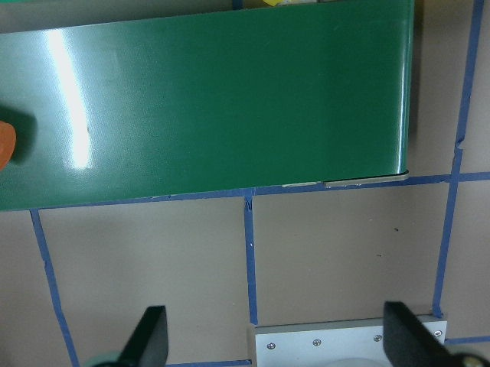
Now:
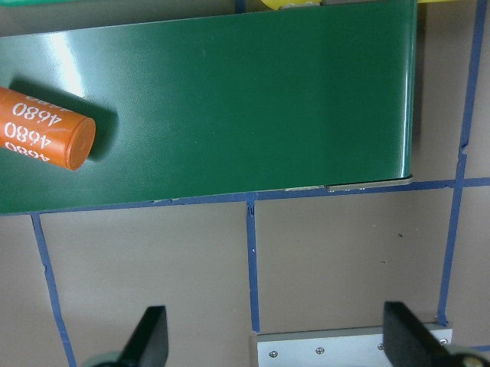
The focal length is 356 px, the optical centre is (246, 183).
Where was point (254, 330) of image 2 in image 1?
[252, 323]
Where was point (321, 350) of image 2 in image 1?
[318, 342]
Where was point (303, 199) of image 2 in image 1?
[300, 195]
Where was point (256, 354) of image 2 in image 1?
[254, 346]
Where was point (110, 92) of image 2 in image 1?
[108, 91]
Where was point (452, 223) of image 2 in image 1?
[448, 217]
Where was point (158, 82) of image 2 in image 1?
[155, 79]
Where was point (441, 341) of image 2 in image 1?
[436, 333]
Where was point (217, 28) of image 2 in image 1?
[214, 25]
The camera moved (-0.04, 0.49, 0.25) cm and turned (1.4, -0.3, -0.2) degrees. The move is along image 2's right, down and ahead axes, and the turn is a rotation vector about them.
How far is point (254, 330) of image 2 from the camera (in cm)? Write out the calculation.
Same point in image 1: (252, 323)
Lens distortion: small
With the camera's turn undone = (252, 323) rotated by (-1.4, 0.3, 0.2) degrees = (253, 333)
Disparity in y = 333 − 330 = 3 px, too small to triangulate
Estimated depth ≈ 46.1 cm
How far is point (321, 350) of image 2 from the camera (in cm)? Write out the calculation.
Same point in image 1: (318, 342)
Lens distortion: small
With the camera's turn undone = (318, 342) rotated by (-1.4, 0.3, 0.2) degrees = (320, 353)
Disparity in y = 353 − 350 = 3 px, too small to triangulate
Estimated depth ≈ 46.2 cm
